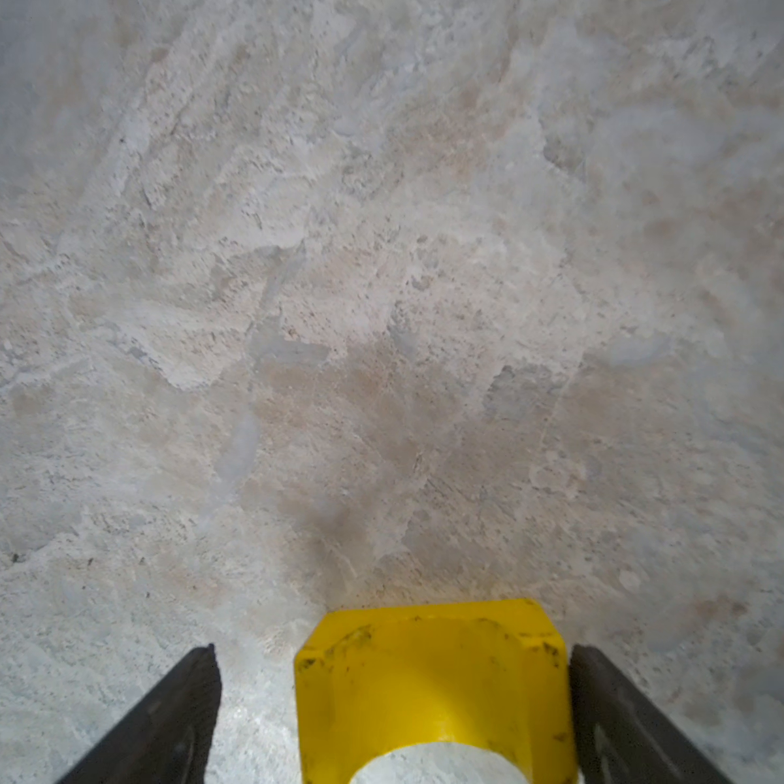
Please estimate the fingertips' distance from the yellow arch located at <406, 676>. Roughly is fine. 1 cm
